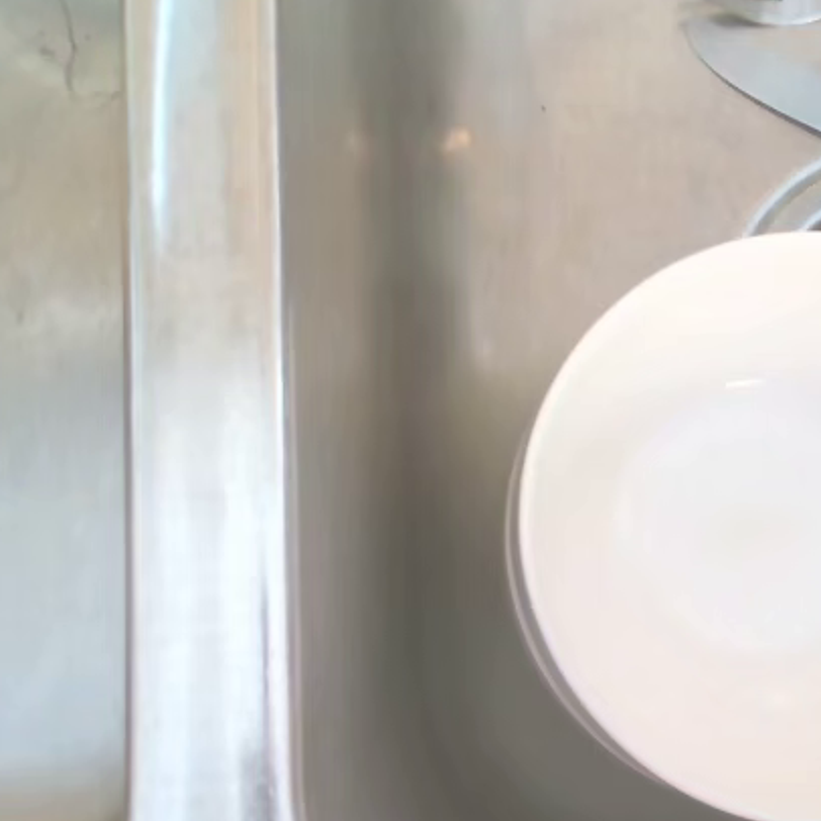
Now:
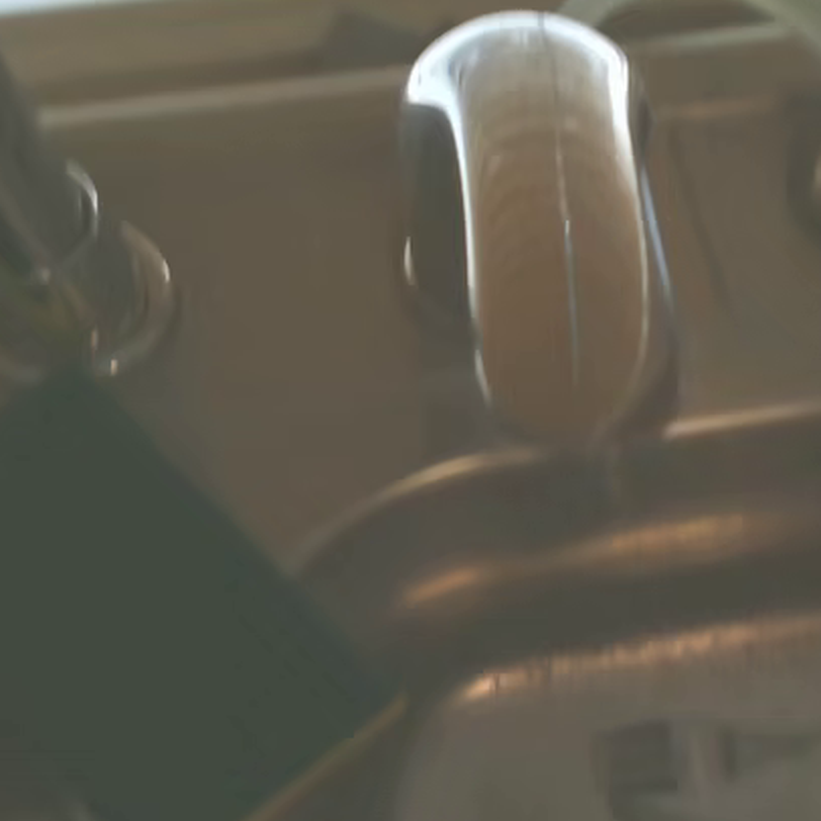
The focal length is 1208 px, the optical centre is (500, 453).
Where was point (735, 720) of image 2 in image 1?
out of view
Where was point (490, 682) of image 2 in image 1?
out of view
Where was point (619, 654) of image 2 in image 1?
out of view
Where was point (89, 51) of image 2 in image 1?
out of view
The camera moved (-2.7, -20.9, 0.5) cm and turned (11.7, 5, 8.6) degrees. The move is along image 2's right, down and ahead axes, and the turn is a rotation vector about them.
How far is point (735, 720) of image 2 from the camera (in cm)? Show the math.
Same point in image 1: out of view, so can't triangulate
Depth ~ 46.4 cm
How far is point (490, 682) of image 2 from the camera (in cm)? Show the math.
Same point in image 1: out of view, so can't triangulate
Depth ~ 45.7 cm
